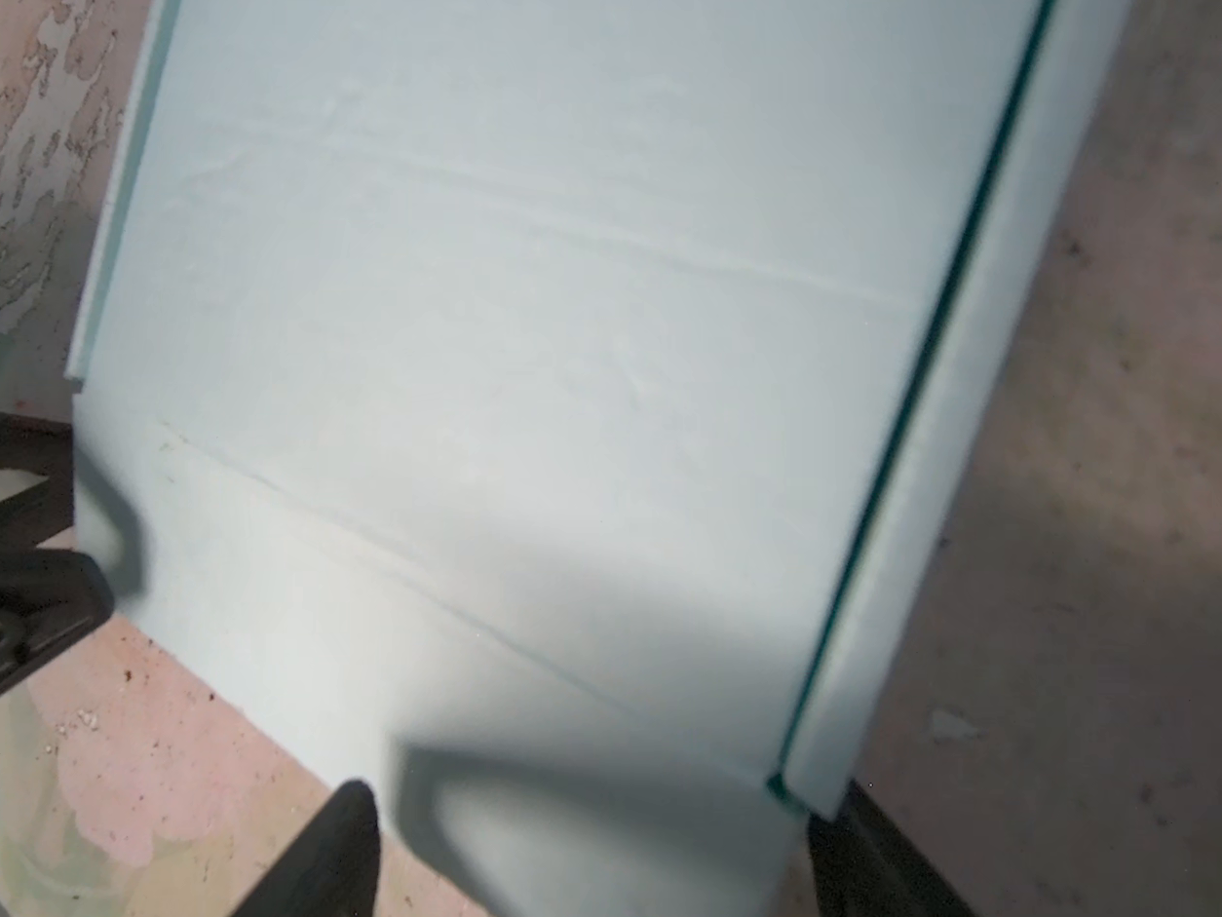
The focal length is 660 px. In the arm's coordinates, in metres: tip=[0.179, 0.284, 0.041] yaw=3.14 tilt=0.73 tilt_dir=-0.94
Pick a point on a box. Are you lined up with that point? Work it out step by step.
Box: at (546, 229)
Spot straight below the gripper: (576, 811)
Error right in the picture ≈ 0.004 m
Error up in the picture ≈ 0.074 m
Picture right, in the arm's axes = (cos(yaw), sin(yaw)) = (cos(3.14), sin(3.14)) = (-1.000, 0.002)
Picture up, in the arm's axes = (-sin(yaw), cos(yaw)) = (-0.002, -1.000)
Move = error right × picture right + error up × picture up = 0.004 × (-1.000, 0.002) + 0.074 × (-0.002, -1.000) = (-0.004, -0.074) m
New position = tip + move = (0.179, 0.284) + (-0.004, -0.074) = (0.175, 0.210) m
Length of the move = √((-0.004)² + (-0.074)²) = 0.074 m
Lined up (within 0.02 m)? 0.074 ≥ 0.02, so no
